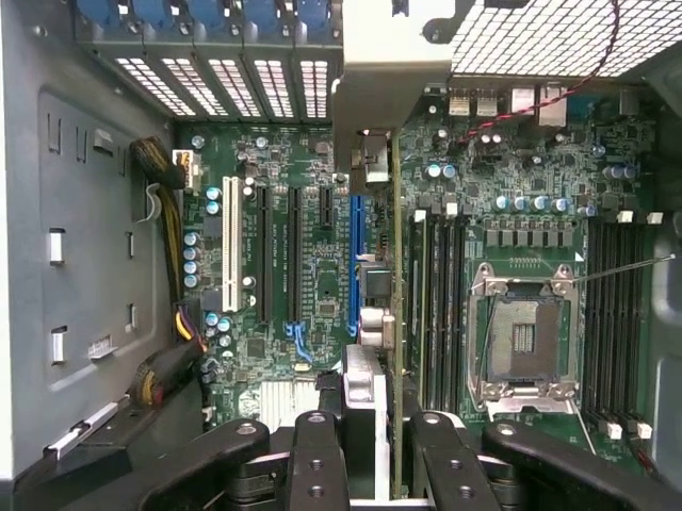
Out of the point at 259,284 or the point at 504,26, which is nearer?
the point at 504,26

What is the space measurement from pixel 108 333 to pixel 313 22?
16.7cm

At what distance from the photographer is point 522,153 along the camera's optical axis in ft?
0.929

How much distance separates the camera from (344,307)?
28.3 cm

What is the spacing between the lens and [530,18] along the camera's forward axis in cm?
18.5

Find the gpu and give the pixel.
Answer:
[396,276]

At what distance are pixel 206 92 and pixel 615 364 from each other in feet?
1.034

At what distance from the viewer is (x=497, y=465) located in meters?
0.095

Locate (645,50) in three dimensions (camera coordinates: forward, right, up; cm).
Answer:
(21.2, 15.6, 10.8)

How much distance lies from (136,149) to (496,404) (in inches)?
10.48

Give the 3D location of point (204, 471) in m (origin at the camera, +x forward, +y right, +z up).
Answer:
(0.086, -0.028, -0.043)

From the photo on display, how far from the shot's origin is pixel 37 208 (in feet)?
0.488

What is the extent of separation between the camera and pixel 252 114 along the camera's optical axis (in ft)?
0.852

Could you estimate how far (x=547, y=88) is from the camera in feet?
0.833

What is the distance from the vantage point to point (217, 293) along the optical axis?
27.7 cm

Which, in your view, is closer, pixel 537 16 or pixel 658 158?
pixel 537 16

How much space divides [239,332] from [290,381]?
1.87 inches

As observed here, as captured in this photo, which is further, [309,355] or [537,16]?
[309,355]
